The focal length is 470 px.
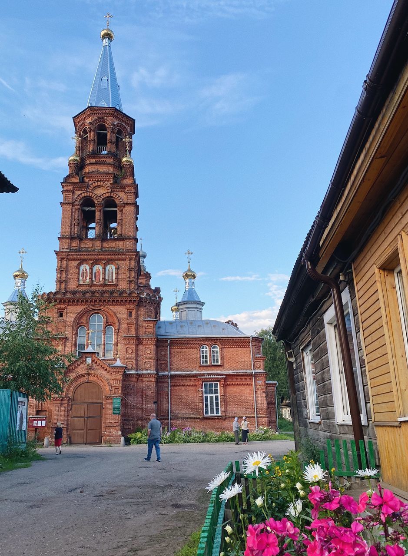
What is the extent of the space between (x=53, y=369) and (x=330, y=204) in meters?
17.0

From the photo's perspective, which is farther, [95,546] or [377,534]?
[95,546]

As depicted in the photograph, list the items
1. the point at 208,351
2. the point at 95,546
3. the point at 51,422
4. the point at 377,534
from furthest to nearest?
the point at 208,351 > the point at 51,422 > the point at 95,546 > the point at 377,534

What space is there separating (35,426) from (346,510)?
25910 millimetres

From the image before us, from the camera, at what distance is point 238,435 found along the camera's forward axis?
2600 cm

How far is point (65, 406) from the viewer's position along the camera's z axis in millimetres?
26531

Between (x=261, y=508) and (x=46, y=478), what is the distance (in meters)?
9.07

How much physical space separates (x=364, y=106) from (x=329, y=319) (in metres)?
3.91

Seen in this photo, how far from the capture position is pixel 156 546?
16.8 ft

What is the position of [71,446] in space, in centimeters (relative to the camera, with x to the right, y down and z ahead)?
(-728, 925, 2566)

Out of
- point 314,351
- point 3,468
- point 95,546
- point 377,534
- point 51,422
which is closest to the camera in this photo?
point 377,534

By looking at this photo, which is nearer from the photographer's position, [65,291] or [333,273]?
[333,273]

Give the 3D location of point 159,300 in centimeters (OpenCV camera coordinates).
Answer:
(-339, 169, 3534)

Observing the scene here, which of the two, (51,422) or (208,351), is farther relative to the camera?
(208,351)

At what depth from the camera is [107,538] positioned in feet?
17.8

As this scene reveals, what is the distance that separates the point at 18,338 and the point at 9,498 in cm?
1060

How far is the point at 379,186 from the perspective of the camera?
3.96m

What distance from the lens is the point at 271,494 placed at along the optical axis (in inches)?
155

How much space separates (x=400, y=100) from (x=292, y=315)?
7.16 metres

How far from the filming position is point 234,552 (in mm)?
2572

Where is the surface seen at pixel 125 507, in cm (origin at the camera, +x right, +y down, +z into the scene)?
(-122, 356, 724)

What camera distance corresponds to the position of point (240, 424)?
28797mm

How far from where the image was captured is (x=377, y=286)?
177 inches
